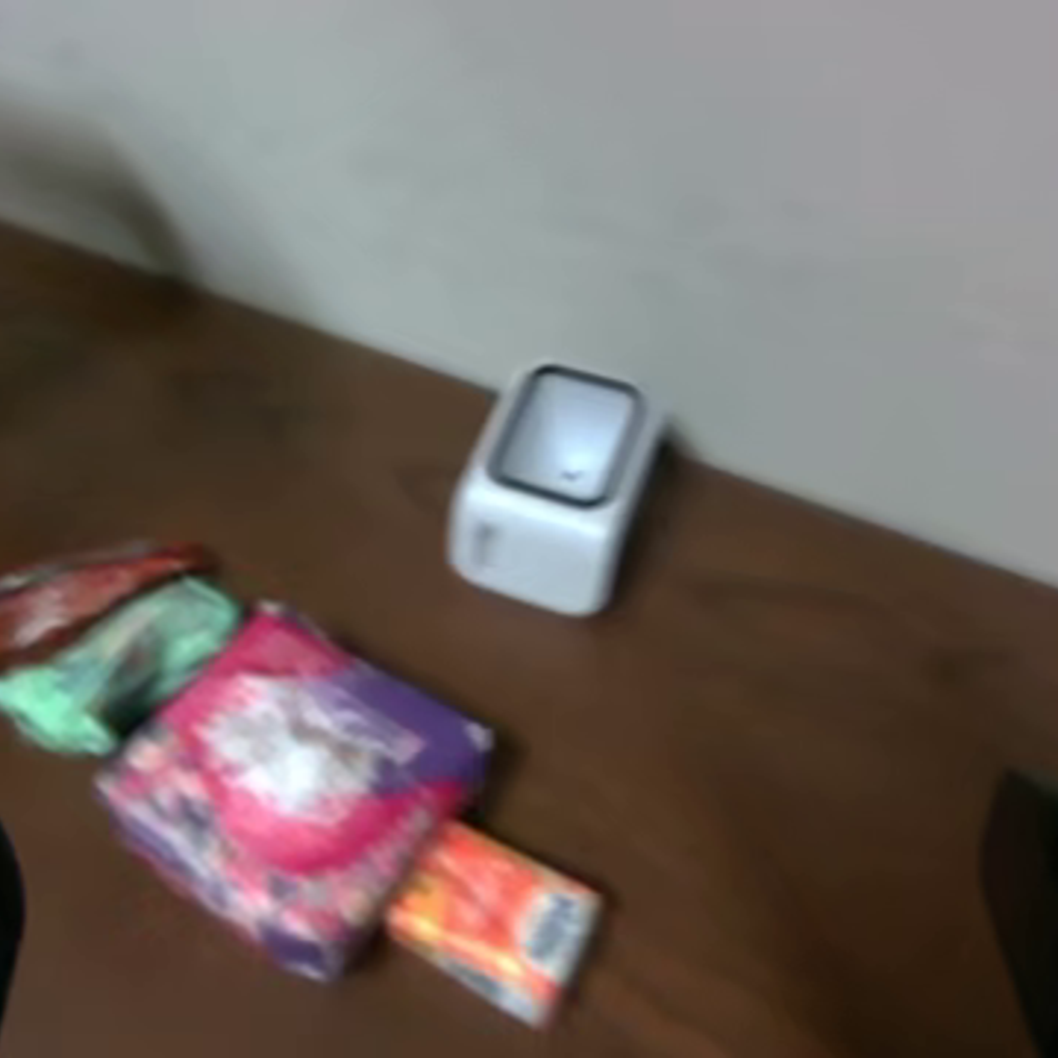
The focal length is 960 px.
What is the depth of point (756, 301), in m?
0.535
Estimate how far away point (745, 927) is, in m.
0.410
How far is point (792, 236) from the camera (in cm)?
50.2
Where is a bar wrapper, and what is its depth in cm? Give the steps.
Location: (489, 915)
Opposite edges: (411, 882), (576, 965)
Size in the image = sqrt((576 - 411)^2 + (965 - 882)^2) = 185 px
Actual size ≈ 7.3 cm
Depth = focal length * actual size / size in the image = 960 * 7.3 / 185 = 37.9 cm
